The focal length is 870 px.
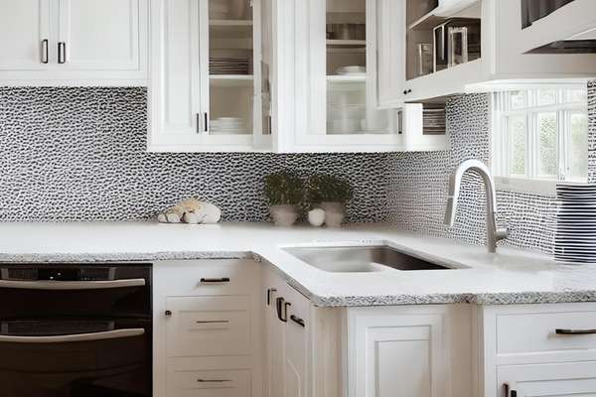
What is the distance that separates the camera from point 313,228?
3.87 m

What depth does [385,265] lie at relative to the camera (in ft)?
11.0

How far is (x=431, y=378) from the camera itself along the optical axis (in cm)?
216

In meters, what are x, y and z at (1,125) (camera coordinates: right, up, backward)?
(-1.37, 0.34, -4.03)

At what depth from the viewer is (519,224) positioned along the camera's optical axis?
294 cm

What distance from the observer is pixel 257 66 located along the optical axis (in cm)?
368

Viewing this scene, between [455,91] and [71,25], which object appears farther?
[71,25]

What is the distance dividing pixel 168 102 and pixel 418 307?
1.90 metres

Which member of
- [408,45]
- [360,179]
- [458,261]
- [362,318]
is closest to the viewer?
[362,318]

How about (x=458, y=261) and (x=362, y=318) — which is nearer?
(x=362, y=318)

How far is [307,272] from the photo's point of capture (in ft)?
8.23

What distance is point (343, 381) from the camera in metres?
2.15

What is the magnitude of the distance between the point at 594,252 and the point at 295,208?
68.5 inches

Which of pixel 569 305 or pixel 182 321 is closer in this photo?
pixel 569 305

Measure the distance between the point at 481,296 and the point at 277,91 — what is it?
5.48 ft

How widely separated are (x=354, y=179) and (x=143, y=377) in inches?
60.8

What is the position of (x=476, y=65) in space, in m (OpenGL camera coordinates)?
(0.51, 0.38, -2.50)

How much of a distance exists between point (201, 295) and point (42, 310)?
1.85 ft

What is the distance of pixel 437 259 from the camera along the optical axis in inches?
111

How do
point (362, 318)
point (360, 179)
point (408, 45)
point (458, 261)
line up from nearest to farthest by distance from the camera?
point (362, 318)
point (458, 261)
point (408, 45)
point (360, 179)

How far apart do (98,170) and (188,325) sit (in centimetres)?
124

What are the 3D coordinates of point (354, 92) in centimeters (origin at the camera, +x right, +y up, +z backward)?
(23, 44, -358)

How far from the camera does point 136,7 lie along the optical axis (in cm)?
366
